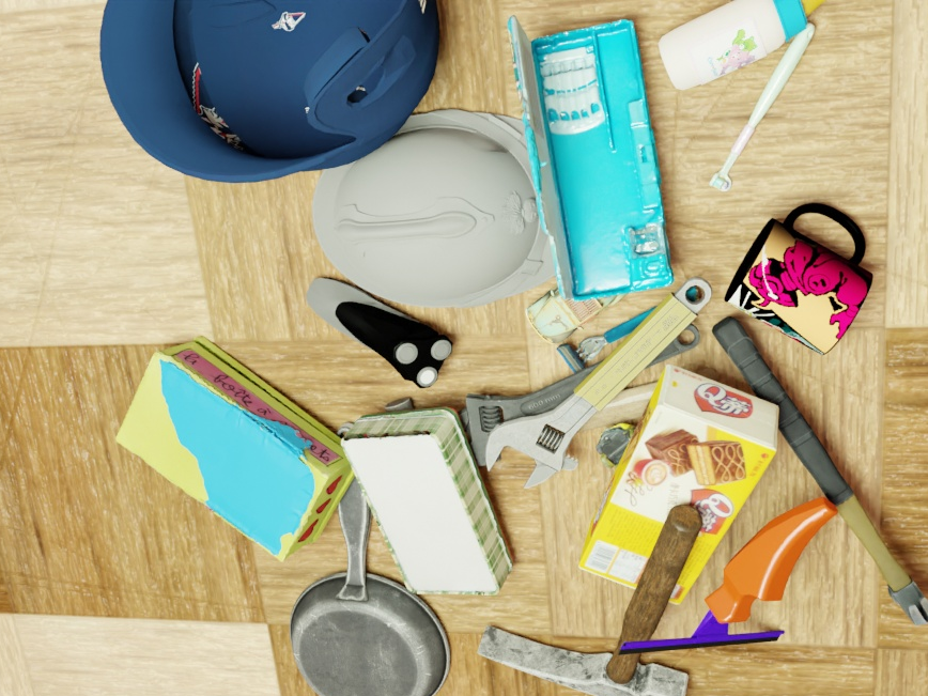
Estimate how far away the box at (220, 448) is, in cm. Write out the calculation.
Opposite edges: (142, 377), (332, 514)
Actual size parallel to the image plane ≈ 23.7 cm
Apparent size = √((332 − 142)² + (514 − 377)²) = 234 px
Focal length ≈ 980 px
Depth = focal length × actual size ÷ apparent size = 980 × 23.7 ÷ 234 = 99.3 cm
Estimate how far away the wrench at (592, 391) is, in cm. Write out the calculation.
Opposite edges: (485, 467), (711, 295)
Actual size parallel to the image plane ≈ 26.3 cm
Apparent size = √((711 − 485)² + (467 − 295)²) = 284 px
Depth = focal length × actual size ÷ apparent size = 980 × 26.3 ÷ 284 = 90.8 cm
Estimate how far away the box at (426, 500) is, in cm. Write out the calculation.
Opposite edges: (393, 413), (461, 594)
Actual size parallel to the image plane ≈ 19.2 cm
Apparent size = √((461 − 393)² + (594 − 413)²) = 193 px
Depth = focal length × actual size ÷ apparent size = 980 × 19.2 ÷ 193 = 97.5 cm
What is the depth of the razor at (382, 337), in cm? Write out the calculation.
Opposite edges: (308, 289), (441, 365)
Actual size parallel to the image plane ≈ 14.9 cm
Apparent size = √((441 − 308)² + (365 − 289)²) = 153 px
Depth = focal length × actual size ÷ apparent size = 980 × 14.9 ÷ 153 = 95.4 cm
